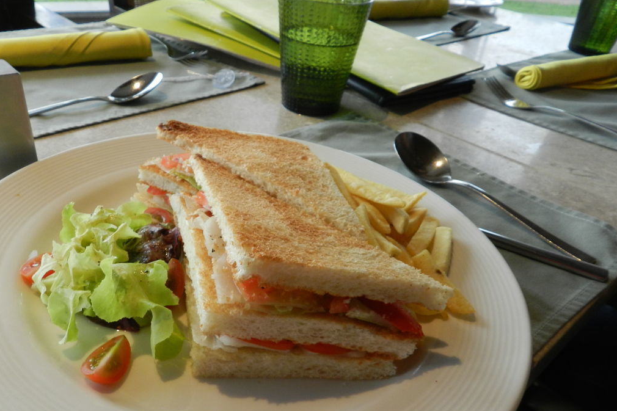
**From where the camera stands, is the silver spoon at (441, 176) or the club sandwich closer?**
the club sandwich

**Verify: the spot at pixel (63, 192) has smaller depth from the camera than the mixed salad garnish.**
nope

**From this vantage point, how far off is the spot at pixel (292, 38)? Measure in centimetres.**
44.7 centimetres

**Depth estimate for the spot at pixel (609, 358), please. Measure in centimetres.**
37.9 centimetres

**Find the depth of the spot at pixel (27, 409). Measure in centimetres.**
21.5 centimetres

